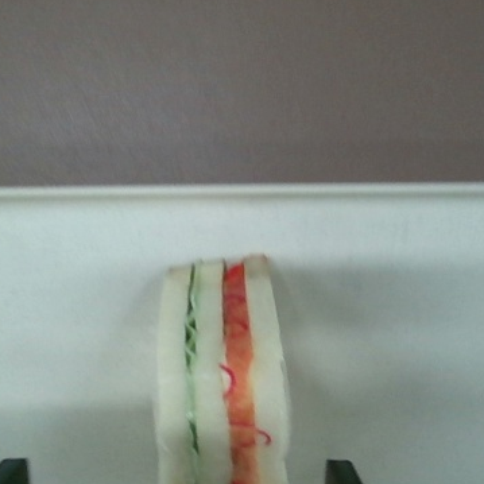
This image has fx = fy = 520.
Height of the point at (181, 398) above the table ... 6.0 cm.
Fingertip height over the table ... 9.2 cm.
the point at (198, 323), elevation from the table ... 3.7 cm.
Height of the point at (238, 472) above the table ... 7.3 cm.
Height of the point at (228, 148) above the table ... 0.0 cm.
